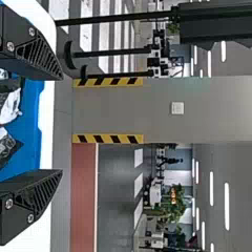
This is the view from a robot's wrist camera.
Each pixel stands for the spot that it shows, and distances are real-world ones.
Point (66, 122) lies at a distance from point (183, 208) of about 817 cm.
The z-distance from the camera to point (215, 152) is 759 cm.
The estimated depth of point (188, 107) from the camera is 231 cm.
